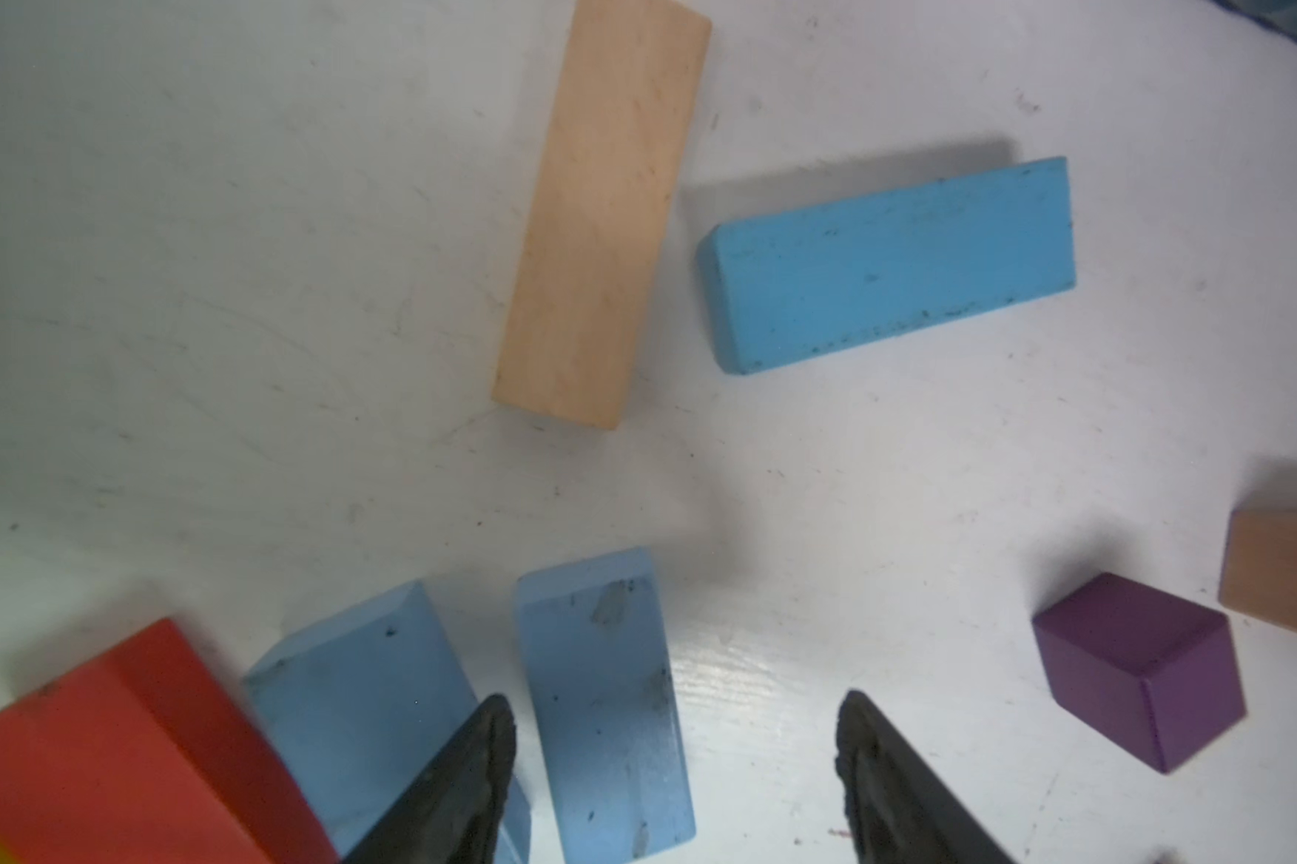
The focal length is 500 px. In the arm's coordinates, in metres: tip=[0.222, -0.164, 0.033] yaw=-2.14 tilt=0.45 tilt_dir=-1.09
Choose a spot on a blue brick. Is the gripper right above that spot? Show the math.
Blue brick: pixel (603, 715)
Spot straight below the gripper: (666, 683)
Gap right in the image ≈ -0.013 m
Gap up in the image ≈ -0.005 m
Image right, in the arm's axes = (cos(yaw), sin(yaw)) = (cos(-2.14), sin(-2.14)) = (-0.539, -0.842)
Image up, in the arm's axes = (-sin(yaw), cos(yaw)) = (0.842, -0.539)
Move = gap right × image right + gap up × image up = -0.013 × (-0.539, -0.842) + (-0.005) × (0.842, -0.539) = (0.003, 0.014) m
Target = tip + move = (0.222, -0.164) + (0.003, 0.014) = (0.225, -0.150) m
Length of the move = √(0.003² + 0.014²) = 0.014 m
Lined up (within 0.02 m)? 0.014 < 0.02, so yes
